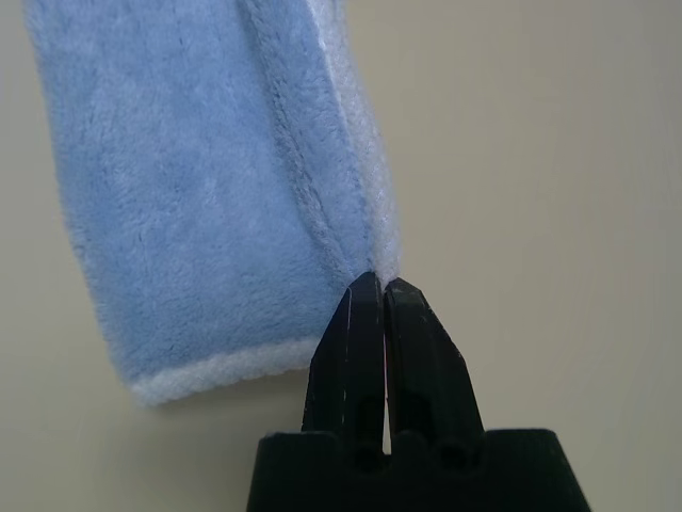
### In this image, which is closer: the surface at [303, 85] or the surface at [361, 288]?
The surface at [361, 288].

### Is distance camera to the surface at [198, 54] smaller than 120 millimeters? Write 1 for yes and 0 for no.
0

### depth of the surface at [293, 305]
147 millimeters.

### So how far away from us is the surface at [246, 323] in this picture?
146 millimeters.

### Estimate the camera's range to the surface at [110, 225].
138 millimeters.

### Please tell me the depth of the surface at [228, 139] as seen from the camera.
150 millimeters.

